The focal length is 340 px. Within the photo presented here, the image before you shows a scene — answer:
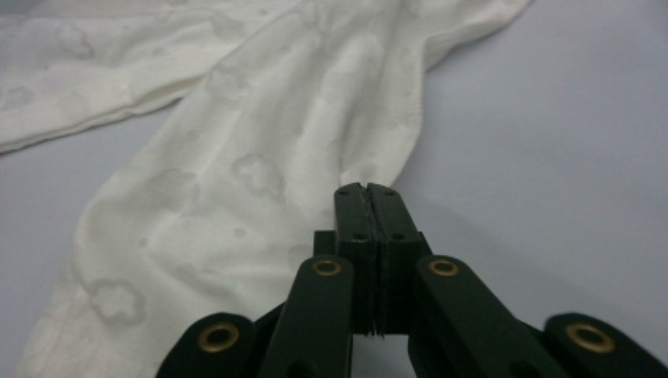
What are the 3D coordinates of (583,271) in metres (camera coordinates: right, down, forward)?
(0.083, 0.027, 0.112)

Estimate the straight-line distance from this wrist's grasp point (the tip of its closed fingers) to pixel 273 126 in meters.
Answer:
0.044

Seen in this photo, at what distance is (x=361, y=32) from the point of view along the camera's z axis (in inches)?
6.33

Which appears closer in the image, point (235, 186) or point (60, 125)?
point (235, 186)

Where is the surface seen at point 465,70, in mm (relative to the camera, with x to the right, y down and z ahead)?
(62, -55, 159)

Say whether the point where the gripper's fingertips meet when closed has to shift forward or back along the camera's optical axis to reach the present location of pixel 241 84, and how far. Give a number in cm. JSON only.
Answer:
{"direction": "forward", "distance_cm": 2.9}

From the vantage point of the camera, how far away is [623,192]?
126mm

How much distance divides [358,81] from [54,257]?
13.0 cm

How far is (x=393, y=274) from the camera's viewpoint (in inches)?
2.94

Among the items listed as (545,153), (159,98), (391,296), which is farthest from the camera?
(159,98)

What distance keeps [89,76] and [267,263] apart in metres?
0.142

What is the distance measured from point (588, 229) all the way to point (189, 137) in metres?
0.147

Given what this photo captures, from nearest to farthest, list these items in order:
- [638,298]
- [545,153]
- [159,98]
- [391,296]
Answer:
1. [391,296]
2. [638,298]
3. [545,153]
4. [159,98]

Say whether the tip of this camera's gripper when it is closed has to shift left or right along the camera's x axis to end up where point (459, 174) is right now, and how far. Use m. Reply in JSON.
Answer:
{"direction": "right", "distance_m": 0.039}

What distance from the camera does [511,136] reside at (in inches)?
5.45

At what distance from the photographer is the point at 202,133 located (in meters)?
0.129

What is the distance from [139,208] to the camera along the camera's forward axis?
0.350 feet

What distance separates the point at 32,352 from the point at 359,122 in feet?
0.390

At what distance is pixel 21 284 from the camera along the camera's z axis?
0.384 ft

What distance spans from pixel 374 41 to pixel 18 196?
16.1 centimetres

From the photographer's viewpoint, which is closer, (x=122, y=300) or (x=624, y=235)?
(x=122, y=300)

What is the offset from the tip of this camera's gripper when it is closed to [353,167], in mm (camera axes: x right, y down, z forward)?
(-2, -14, 8)

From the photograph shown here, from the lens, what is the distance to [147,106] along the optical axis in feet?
0.505

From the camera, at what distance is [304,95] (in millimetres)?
138

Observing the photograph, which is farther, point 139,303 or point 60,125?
point 60,125

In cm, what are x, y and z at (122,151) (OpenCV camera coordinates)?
(-8.8, -1.5, 14.3)

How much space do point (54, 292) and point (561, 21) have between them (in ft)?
0.802
